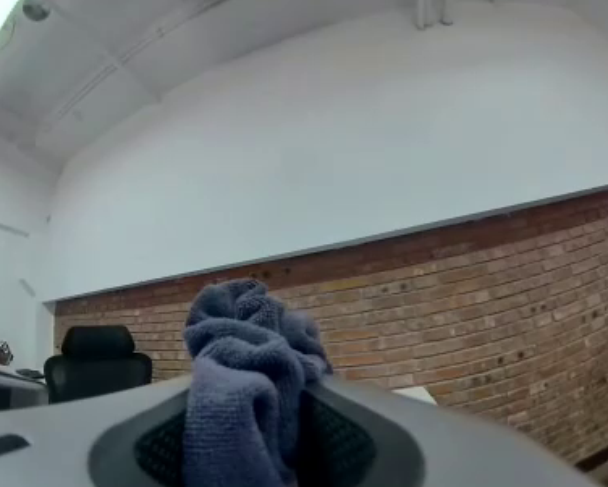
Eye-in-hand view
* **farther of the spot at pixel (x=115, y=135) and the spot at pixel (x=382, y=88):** The spot at pixel (x=115, y=135)
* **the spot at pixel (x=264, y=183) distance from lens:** 127cm
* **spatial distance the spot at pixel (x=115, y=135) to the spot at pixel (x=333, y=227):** 235cm
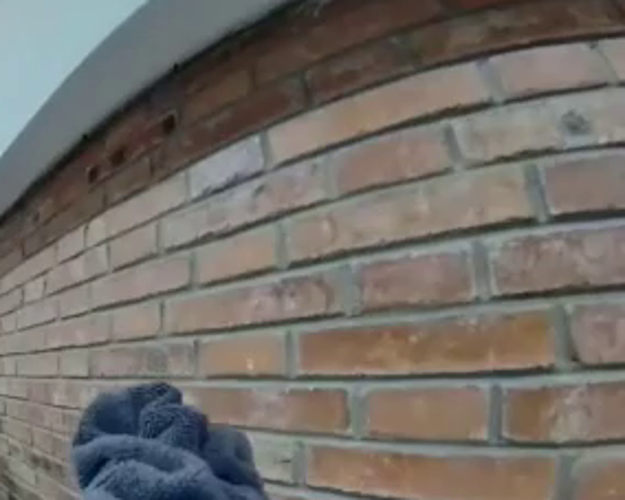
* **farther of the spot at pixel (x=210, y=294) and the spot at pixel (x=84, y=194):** The spot at pixel (x=84, y=194)
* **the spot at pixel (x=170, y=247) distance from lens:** 43cm
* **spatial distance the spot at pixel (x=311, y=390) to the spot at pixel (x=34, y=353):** 65cm
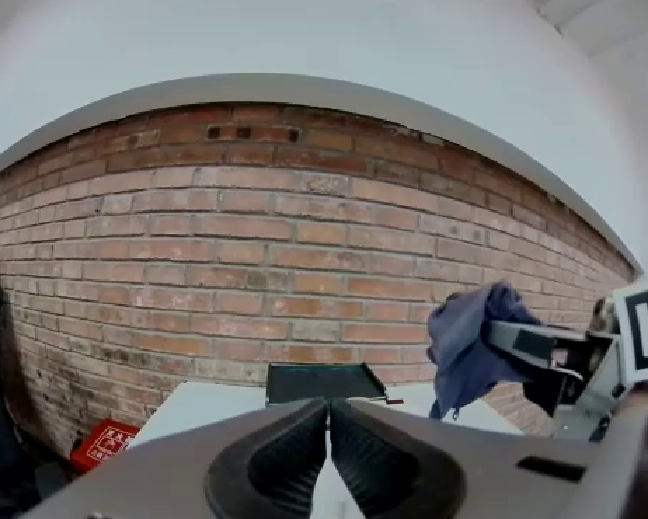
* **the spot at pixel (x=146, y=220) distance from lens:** 45cm
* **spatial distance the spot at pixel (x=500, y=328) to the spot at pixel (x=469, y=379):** 6cm
